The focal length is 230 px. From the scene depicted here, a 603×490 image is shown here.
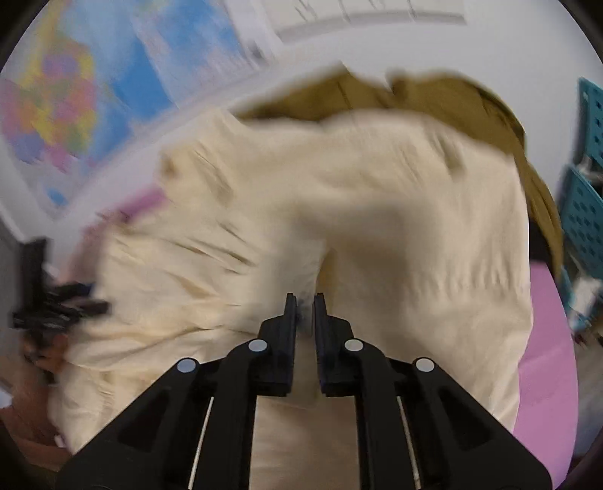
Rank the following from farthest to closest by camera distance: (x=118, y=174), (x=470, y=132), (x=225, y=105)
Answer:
(x=118, y=174) > (x=225, y=105) > (x=470, y=132)

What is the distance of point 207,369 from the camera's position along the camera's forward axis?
6.9 centimetres

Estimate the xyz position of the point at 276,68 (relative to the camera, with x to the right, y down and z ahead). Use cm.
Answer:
(-3.0, -21.9, 22.2)

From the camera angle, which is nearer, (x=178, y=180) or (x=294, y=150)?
(x=294, y=150)

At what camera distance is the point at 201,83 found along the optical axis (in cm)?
23.1

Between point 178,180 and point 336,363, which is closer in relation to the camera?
point 336,363

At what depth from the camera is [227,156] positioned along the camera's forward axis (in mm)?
205

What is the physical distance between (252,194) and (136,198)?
0.332 metres

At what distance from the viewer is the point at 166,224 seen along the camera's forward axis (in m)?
0.263

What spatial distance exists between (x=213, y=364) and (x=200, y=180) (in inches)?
9.57

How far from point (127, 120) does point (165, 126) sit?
0.261 ft

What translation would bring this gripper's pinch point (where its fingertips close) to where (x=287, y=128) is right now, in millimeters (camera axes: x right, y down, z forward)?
(-13, -140, 55)

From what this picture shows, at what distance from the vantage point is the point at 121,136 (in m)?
0.272

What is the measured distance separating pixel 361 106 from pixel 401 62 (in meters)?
0.116

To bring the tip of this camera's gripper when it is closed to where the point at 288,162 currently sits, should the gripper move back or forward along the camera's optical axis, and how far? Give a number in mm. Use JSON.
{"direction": "forward", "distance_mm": 48}

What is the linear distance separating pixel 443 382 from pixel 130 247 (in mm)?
338

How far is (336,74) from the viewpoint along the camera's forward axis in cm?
18.2

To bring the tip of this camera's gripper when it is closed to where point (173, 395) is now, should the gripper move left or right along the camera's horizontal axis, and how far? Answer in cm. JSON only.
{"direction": "left", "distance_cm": 3.9}

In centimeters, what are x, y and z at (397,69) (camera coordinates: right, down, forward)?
(12.1, -22.1, 20.7)

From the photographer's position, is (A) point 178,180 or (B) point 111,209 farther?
(B) point 111,209

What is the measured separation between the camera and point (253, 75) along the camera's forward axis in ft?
0.747

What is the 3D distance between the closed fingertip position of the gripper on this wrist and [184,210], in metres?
0.215

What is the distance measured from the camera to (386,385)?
5.7 centimetres

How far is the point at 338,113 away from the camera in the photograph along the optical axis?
0.195m

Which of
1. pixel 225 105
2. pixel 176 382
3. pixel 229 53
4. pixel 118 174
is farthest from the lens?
pixel 118 174

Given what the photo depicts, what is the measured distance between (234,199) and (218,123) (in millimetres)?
92

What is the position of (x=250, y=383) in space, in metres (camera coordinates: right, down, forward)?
(-0.016, 0.042, 0.061)
